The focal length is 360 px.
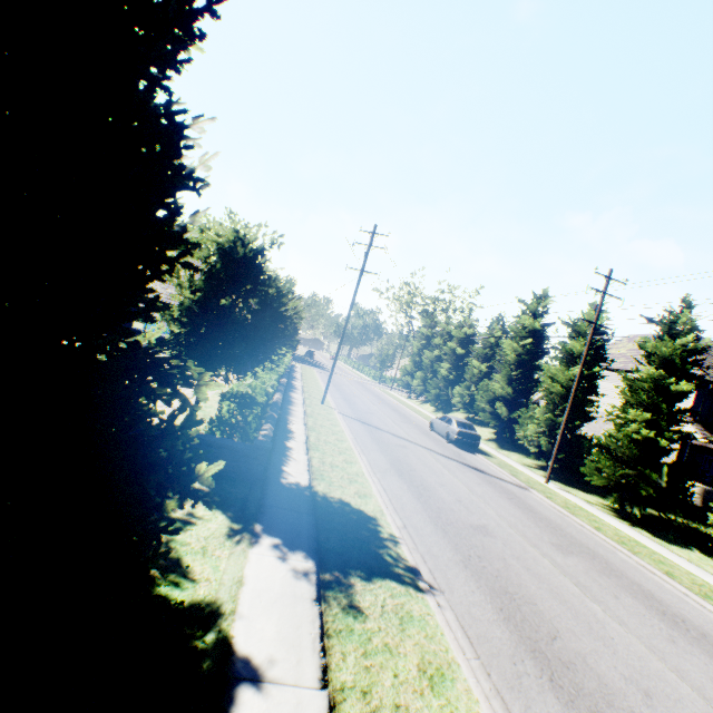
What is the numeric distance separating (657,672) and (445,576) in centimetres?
374

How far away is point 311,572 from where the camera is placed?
5.95 metres

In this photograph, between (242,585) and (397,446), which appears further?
(397,446)

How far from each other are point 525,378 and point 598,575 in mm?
19556

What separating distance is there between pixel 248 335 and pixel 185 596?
5811 mm

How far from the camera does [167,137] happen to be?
12.8 ft

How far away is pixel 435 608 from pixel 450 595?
0.88 meters

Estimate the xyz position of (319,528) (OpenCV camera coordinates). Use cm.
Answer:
(-77, 357, 740)

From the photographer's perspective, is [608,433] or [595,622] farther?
[608,433]

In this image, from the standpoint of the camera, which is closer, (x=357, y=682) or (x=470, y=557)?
(x=357, y=682)

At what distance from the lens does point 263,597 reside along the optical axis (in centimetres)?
507

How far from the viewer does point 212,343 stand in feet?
29.3

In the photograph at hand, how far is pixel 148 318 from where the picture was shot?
13.3 ft

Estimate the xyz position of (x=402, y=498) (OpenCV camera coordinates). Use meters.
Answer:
(1.41, 4.33, 10.88)

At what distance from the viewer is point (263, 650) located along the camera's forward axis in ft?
13.9

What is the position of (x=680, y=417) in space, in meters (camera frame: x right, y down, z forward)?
(15.22, 2.86, 16.77)

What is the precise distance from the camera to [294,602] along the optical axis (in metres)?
5.16

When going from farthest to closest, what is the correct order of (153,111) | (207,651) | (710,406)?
(710,406), (207,651), (153,111)

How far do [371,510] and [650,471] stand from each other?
51.5 ft

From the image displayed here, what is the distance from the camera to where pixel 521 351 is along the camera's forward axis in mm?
27188

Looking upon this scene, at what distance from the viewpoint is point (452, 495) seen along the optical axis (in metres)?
12.6

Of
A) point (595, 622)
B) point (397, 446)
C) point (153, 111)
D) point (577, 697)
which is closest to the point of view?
point (153, 111)

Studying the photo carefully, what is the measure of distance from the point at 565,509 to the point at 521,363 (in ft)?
46.5
